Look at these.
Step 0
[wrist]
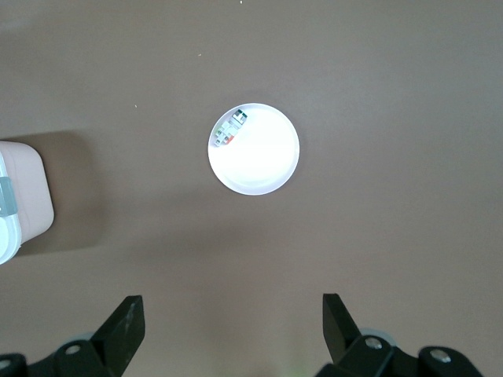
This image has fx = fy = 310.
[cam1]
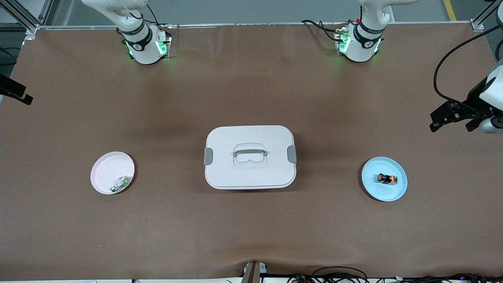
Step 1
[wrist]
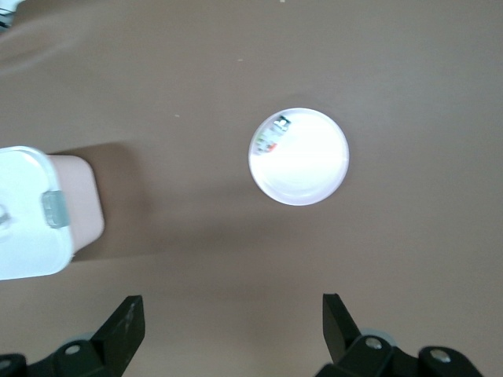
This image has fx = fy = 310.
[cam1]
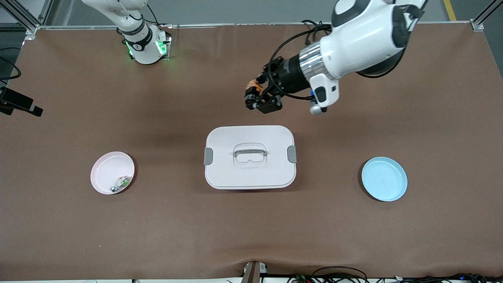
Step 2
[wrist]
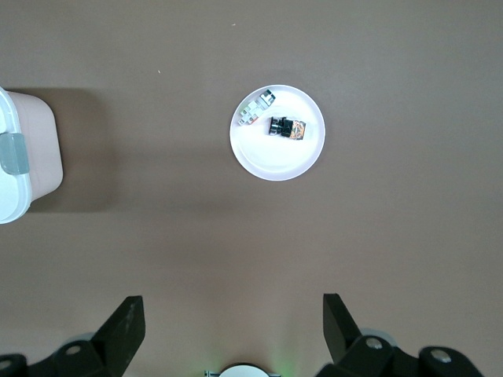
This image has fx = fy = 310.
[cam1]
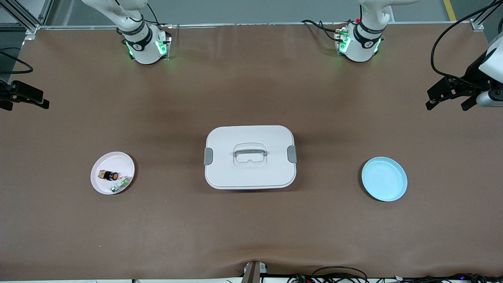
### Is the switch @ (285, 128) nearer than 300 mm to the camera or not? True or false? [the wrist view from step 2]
False.

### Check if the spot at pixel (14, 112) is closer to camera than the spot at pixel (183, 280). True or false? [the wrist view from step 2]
True.

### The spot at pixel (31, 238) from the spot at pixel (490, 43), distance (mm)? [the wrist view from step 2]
1017

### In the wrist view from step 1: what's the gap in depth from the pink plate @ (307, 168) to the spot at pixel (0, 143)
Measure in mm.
117

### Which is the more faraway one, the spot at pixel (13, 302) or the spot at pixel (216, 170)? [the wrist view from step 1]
spot at pixel (13, 302)

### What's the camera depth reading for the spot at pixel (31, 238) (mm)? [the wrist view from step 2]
681

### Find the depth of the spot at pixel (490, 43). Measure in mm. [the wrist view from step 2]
554

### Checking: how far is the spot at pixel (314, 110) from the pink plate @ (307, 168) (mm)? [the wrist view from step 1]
111

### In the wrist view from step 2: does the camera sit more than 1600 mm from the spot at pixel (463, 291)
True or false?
False.

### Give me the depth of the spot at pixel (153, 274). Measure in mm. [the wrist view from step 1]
690

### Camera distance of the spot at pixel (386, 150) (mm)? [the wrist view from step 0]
622

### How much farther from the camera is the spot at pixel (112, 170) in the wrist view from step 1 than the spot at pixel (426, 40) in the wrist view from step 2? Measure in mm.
112

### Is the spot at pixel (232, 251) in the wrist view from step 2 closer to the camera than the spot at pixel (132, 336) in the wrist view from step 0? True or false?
False.

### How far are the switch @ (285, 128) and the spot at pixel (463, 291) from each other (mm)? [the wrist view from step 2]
541

